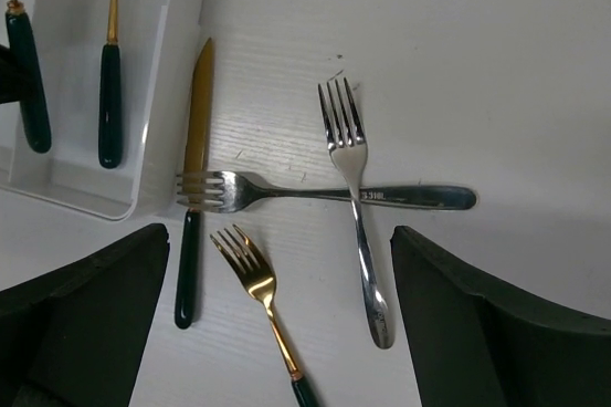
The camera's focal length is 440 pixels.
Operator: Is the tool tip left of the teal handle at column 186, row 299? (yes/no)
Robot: No.
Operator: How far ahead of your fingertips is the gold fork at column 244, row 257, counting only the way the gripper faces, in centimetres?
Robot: 6.4 centimetres or so.
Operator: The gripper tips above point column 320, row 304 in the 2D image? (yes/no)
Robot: Yes.
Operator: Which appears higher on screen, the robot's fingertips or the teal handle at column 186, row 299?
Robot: The robot's fingertips are higher in the image.
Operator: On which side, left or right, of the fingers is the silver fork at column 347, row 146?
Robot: I'd say right.
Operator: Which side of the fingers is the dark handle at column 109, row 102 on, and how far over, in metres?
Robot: Maybe 0.120 metres left.
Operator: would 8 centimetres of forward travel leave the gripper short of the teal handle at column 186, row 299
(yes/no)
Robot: No.
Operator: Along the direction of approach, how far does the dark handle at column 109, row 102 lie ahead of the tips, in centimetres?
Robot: Roughly 14.5 centimetres.
